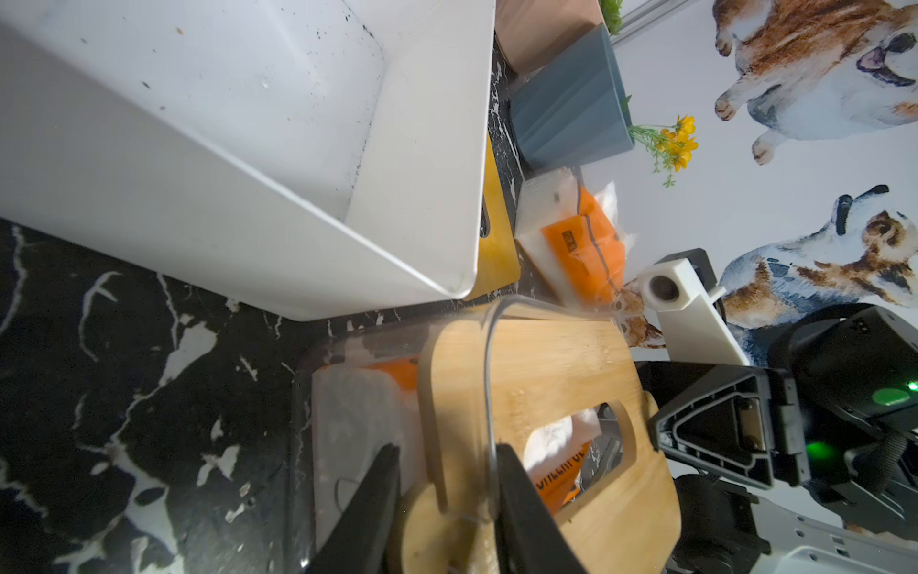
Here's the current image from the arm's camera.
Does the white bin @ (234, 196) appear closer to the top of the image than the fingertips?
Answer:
yes
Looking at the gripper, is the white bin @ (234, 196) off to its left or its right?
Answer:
left
